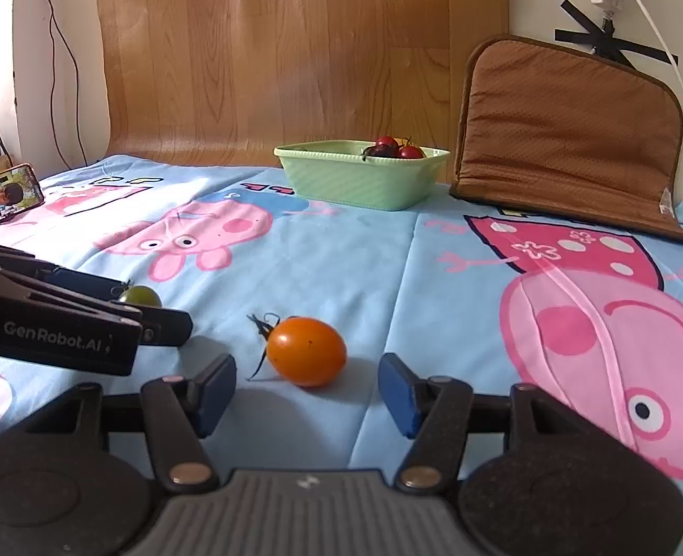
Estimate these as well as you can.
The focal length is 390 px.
[request] What is the distance between the camera and point (268, 112)? (in mm) Reply in plain English.
[reply] Roughly 601 mm.
[request] dist point (138, 11) to point (365, 193)? (in mm) Reply in plain English.
[reply] Looks like 611 mm.
[request] Need depth of point (365, 193) from the camera. (in mm) Reply in plain English.
[reply] It's roughly 382 mm from the lens.
[request] Guess how far point (381, 228) is from the lens. (in mm) Reply in plain English.
[reply] Approximately 334 mm.
[request] Point (138, 11) or point (114, 274), farther from camera? Reply in plain English.
[reply] I think point (138, 11).
